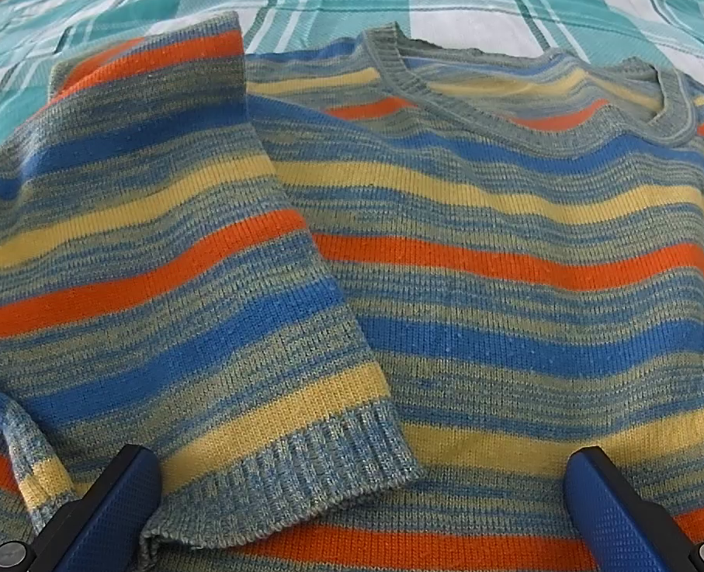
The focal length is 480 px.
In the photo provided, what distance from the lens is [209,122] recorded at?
0.148 metres

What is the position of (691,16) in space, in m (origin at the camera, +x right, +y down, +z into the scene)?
(0.346, -0.286, 0.341)

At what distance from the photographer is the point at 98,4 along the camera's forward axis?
381 mm

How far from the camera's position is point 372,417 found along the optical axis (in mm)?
97

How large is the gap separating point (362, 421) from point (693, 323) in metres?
0.096

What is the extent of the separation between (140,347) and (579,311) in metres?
0.116

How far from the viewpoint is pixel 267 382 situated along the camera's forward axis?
10.3 cm

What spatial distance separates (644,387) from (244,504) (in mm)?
99

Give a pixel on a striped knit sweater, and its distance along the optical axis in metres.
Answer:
(523, 297), 0.121 metres

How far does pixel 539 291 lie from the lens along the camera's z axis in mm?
123

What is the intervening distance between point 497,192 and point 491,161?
18 millimetres

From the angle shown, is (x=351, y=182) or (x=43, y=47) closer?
(x=351, y=182)

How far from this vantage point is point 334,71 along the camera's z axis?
205 mm

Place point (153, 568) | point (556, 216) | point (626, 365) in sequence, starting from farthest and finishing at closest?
1. point (556, 216)
2. point (626, 365)
3. point (153, 568)

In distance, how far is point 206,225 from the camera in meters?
0.130

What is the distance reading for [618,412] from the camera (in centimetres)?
10.2

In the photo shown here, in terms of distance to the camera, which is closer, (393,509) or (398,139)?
(393,509)

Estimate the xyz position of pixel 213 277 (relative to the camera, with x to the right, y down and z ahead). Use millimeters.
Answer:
(-36, -2, 122)
